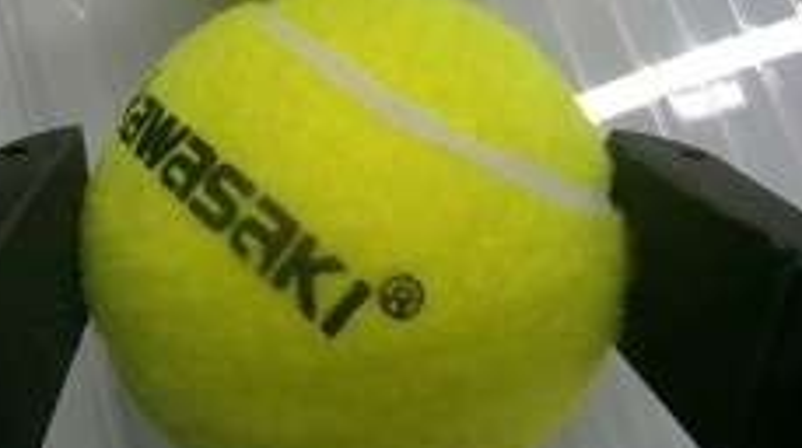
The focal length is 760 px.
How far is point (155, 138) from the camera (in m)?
0.091
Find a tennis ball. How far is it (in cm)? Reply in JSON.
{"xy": [351, 229], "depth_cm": 8.1}
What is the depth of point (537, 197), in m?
0.085
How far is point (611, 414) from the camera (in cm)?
13.0
